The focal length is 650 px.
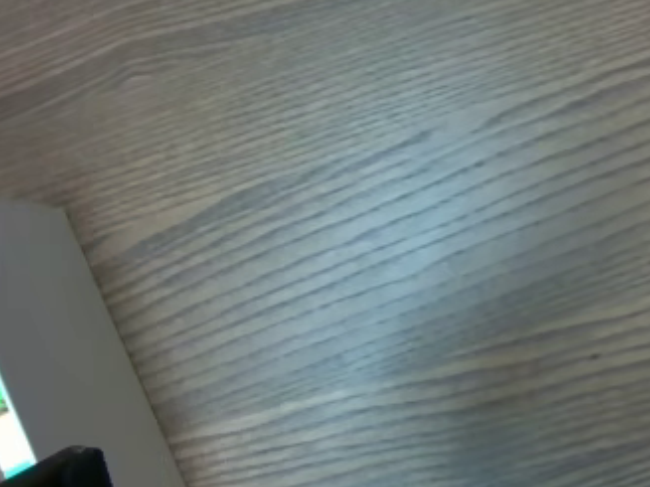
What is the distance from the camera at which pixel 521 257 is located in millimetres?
336

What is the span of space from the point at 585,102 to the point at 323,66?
145 mm

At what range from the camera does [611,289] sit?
32.6cm

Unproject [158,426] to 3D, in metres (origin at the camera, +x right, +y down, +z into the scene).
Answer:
(-0.091, 0.102, 0.371)

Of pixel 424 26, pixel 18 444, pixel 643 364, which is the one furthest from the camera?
pixel 18 444

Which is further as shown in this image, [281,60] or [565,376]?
[281,60]

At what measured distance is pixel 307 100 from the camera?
36.3cm

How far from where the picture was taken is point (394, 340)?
34.7 cm

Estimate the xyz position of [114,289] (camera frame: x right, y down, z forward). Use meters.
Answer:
(-0.117, 0.026, 0.380)

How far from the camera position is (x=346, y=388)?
0.351 m

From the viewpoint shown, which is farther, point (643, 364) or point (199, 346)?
point (199, 346)

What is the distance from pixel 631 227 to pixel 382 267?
13.4 centimetres

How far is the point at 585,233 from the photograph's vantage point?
0.330 meters

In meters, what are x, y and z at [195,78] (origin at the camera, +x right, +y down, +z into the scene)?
(-0.071, -0.093, 0.376)

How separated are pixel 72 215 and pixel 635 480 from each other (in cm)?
34.2

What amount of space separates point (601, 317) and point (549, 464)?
0.083m

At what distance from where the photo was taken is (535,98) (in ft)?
1.108

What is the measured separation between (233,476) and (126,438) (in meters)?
0.063

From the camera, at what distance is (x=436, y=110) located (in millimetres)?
348

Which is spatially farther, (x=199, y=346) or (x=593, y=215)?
(x=199, y=346)

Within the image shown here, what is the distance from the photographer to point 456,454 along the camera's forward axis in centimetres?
33.8

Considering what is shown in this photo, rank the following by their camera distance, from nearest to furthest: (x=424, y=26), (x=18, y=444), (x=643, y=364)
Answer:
(x=643, y=364), (x=424, y=26), (x=18, y=444)
